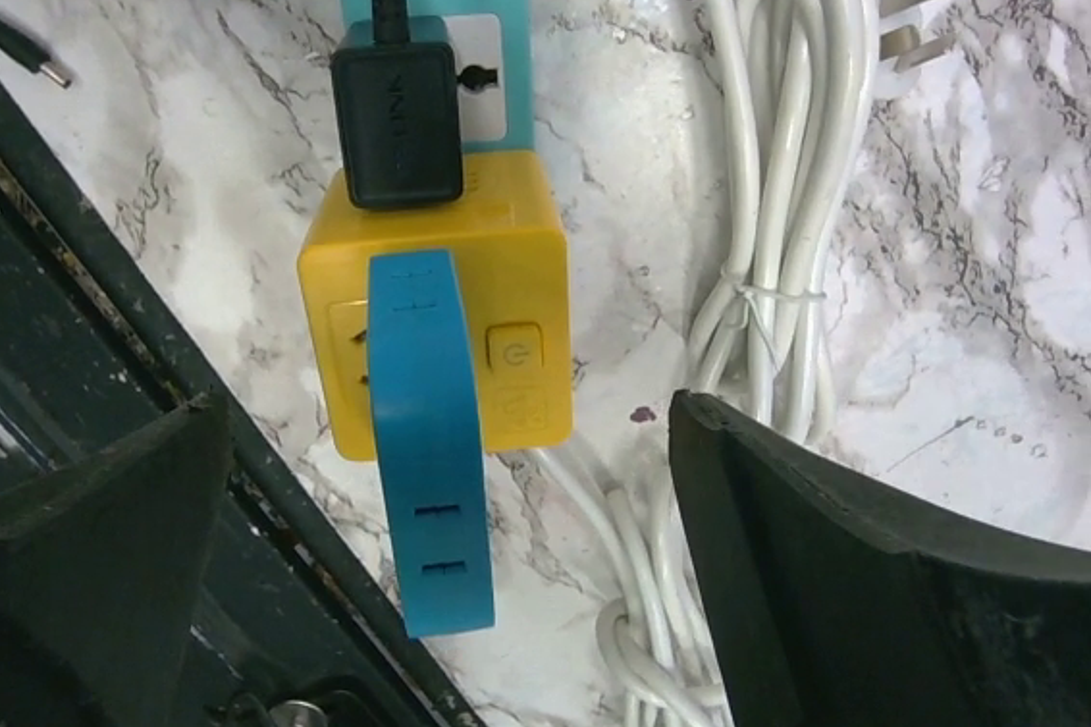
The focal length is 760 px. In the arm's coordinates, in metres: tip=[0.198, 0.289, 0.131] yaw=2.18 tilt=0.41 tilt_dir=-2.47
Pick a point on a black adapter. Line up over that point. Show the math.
Black adapter: at (394, 89)
Spot straight below the gripper: (454, 411)
Gap right in the image ~ -0.012 m
Gap up in the image ~ 0.056 m
Image right, in the arm's axes = (cos(yaw), sin(yaw)) = (cos(2.18), sin(2.18)) = (-0.572, 0.820)
Image up, in the arm's axes = (-sin(yaw), cos(yaw)) = (-0.820, -0.572)
Move = gap right * image right + gap up * image up = -0.012 * (-0.572, 0.820) + 0.056 * (-0.820, -0.572) = (-0.039, -0.042) m
Target = tip + move = (0.198, 0.289) + (-0.039, -0.042) = (0.159, 0.247) m
Distance to move = sqrt((-0.039)**2 + (-0.042)**2) = 0.057 m
Lined up to begin with (within 0.02 m)? 0.057 >= 0.02, so no
